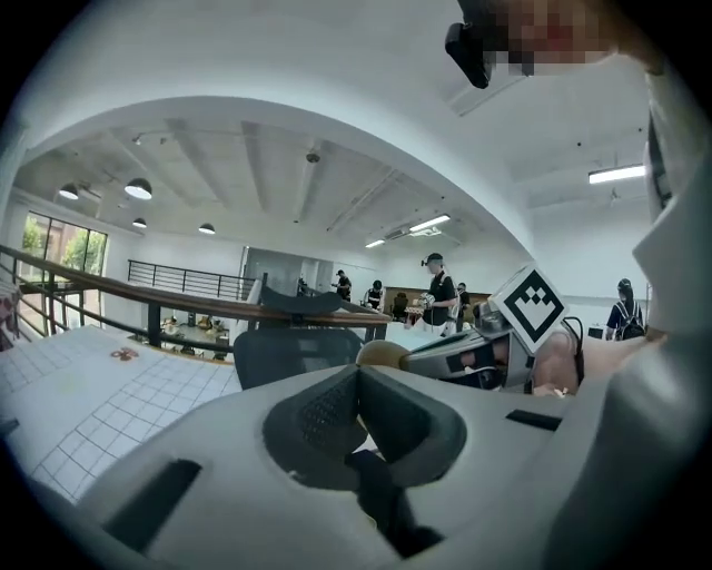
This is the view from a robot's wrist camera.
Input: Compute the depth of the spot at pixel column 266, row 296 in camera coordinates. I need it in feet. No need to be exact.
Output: 2
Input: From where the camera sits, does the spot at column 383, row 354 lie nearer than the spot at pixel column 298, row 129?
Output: Yep.
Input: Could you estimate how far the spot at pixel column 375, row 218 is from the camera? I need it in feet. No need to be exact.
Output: 17
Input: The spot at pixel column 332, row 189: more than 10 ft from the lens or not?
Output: Yep.
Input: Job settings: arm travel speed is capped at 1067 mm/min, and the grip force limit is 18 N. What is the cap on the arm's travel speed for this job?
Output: The arm's travel speed is capped at 1067 mm/min.
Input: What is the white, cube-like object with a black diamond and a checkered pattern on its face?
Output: It is a marker block with a printed black-and-white pattern.
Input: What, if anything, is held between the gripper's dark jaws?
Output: Nothing can be seen held between the jaws.
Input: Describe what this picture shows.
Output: A fisheye view past a gripper shows a bright white room with a grid-lined table, a dark chair, a railing, hanging lamps and several people in dark clothing in the background.
